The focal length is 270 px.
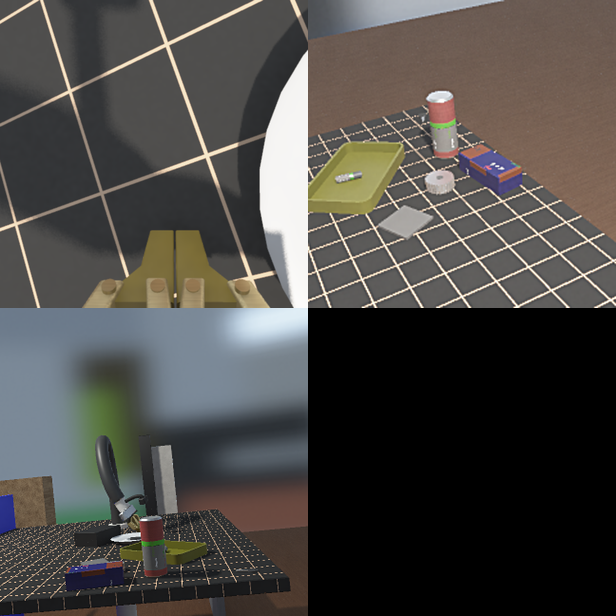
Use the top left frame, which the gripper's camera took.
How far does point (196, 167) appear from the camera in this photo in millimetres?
121

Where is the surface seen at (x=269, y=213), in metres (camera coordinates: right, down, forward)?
(0.042, 0.022, 0.096)

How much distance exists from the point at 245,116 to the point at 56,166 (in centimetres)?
9.7

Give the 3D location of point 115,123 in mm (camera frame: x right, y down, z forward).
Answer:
(-19, -15, 134)

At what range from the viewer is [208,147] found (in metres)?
0.119

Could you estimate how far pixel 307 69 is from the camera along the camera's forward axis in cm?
9.3

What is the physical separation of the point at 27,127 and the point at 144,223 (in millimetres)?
83

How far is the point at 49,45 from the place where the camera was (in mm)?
146

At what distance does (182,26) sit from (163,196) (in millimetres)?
79

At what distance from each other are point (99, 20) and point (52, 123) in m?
0.058

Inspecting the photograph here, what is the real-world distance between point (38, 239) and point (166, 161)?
0.269 feet

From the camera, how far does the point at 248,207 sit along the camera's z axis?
0.373 feet

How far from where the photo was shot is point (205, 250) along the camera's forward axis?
0.119m

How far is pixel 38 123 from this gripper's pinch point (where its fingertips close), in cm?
9.6

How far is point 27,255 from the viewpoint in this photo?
0.487 feet

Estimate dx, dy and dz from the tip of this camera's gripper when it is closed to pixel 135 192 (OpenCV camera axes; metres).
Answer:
(-0.018, -0.020, 0.017)

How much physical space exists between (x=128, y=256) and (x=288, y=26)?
0.125 metres

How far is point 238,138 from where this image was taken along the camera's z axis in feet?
0.378

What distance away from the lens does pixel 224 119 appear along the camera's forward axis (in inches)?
4.62

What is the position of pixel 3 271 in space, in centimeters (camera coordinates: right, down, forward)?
(-8.3, 6.5, 15.3)
